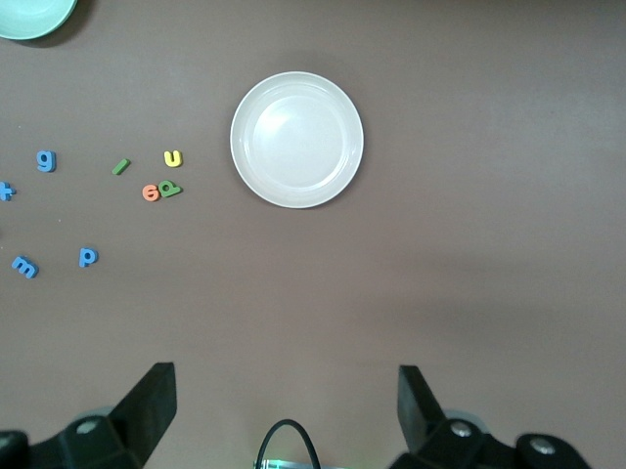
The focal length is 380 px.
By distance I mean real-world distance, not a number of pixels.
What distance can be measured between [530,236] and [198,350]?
1.942 ft

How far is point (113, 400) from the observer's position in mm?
691

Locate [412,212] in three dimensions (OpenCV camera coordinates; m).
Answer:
(0.154, -0.038, 0.605)

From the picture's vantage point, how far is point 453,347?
2.122 feet

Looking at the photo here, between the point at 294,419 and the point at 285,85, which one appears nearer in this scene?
the point at 285,85

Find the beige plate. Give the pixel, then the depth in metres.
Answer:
(296, 139), 0.582 metres

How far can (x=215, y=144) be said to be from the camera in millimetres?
592

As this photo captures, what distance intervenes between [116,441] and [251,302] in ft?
1.78

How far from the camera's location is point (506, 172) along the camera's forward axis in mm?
588

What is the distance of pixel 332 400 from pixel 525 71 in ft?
2.03

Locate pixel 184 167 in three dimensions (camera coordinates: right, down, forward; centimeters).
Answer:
(-20.9, -10.9, 60.1)

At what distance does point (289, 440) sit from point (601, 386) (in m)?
0.56

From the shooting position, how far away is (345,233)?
614 mm

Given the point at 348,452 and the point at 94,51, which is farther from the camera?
the point at 348,452

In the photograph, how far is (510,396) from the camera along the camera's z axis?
0.66 m

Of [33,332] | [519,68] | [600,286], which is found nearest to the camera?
[519,68]

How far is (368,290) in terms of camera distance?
0.63 metres

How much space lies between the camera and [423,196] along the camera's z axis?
0.60 metres
